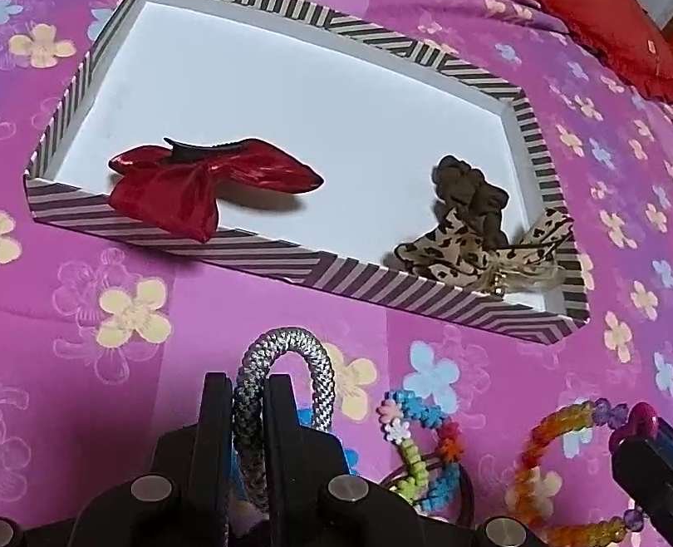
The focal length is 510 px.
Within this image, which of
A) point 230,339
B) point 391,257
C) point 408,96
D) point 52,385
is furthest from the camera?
point 408,96

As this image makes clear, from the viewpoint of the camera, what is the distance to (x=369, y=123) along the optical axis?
0.367 meters

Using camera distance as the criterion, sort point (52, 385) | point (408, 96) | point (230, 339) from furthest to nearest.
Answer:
point (408, 96) → point (230, 339) → point (52, 385)

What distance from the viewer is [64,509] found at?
17.8cm

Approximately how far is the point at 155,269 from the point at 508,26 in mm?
569

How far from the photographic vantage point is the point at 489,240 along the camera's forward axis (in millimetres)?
327

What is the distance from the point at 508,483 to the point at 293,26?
0.359 metres

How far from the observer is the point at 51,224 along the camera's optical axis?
23.6 centimetres

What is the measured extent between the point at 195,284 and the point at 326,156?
0.430 feet

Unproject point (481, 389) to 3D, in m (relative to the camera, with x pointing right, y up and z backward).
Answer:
(0.088, -0.068, -0.293)

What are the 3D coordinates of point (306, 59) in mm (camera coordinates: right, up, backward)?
(-19, 168, -379)

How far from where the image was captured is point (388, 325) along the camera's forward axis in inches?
11.34

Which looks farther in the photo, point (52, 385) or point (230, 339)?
point (230, 339)

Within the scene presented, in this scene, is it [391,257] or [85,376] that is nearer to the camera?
[85,376]

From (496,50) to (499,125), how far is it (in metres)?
0.161

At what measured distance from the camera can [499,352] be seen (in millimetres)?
312

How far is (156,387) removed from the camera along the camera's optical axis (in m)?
0.221

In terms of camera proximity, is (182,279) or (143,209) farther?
(182,279)

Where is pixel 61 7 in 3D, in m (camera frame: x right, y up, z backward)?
(-0.207, 0.213, -0.321)

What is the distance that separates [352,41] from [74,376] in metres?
0.328

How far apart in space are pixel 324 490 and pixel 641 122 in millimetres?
759

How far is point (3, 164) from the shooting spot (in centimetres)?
24.1

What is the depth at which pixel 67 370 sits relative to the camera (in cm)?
20.7
